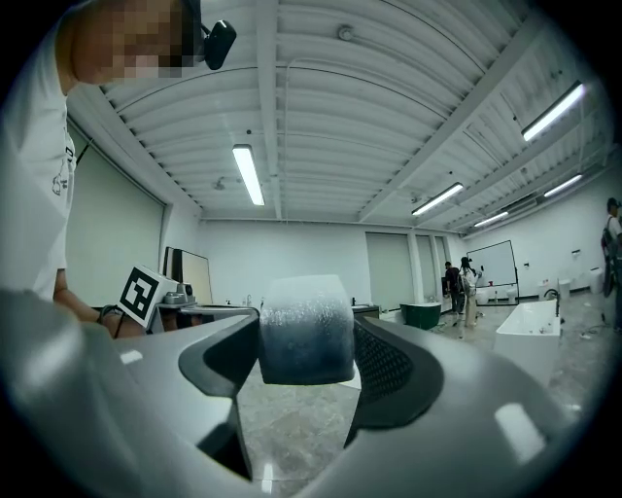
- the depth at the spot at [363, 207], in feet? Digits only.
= 10.8
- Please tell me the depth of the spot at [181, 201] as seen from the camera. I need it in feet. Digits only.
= 7.8
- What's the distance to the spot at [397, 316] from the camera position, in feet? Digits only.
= 11.0
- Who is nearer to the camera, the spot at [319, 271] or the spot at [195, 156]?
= spot at [195, 156]
